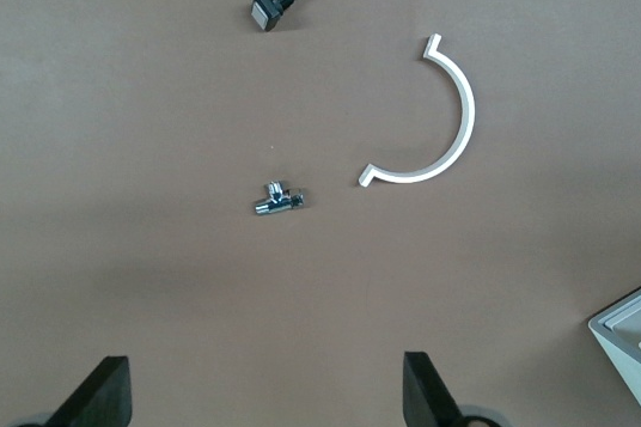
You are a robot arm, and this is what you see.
Which way should the gripper move sideways to back away from the white curved strip, left or right, from the camera's view?
Answer: left
Measuring the gap starting at the white curved strip and ending at the gripper, which direction would the ruler point, from the camera's view, right or left?
Answer: left
